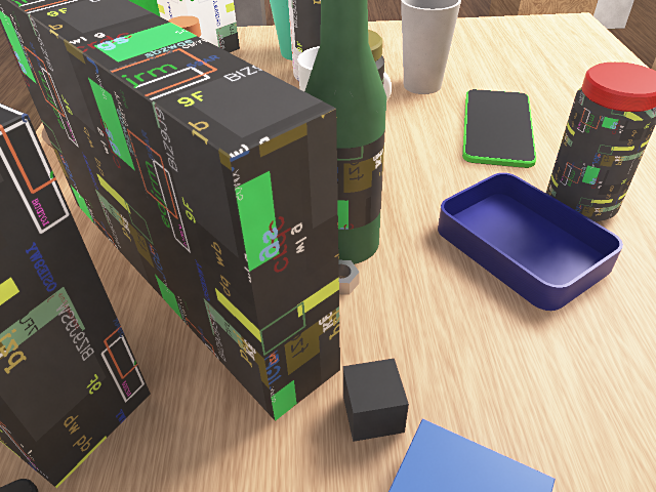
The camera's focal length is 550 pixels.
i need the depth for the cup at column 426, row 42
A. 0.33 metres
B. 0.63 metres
B
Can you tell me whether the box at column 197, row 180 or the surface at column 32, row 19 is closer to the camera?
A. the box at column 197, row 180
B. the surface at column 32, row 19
A
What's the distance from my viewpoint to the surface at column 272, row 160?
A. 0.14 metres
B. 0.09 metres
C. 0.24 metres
C
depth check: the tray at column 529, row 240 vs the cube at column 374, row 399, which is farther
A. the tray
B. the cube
A
